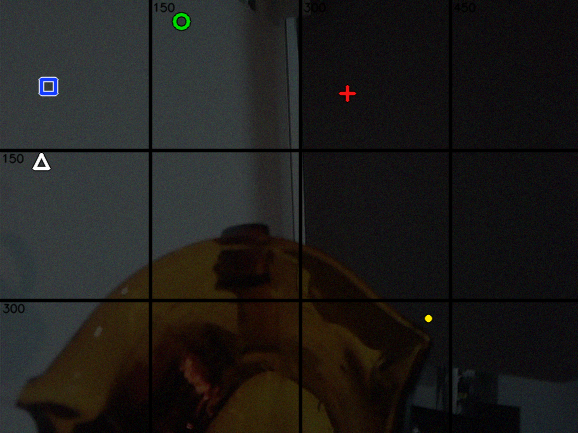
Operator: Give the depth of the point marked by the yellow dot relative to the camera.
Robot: Depth: 0.483 meters.
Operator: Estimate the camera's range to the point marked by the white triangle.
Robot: It's about 0.247 meters away.
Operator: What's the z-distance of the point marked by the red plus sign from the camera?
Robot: The camera is 0.503 meters from the point marked by the red plus sign.
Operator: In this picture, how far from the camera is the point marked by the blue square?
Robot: 0.250 meters.
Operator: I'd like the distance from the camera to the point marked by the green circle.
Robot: 0.361 meters.
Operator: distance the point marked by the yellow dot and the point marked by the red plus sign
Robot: The distance is about 0.287 meters.
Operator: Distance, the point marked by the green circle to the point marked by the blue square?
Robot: Straight line: 0.152 meters.
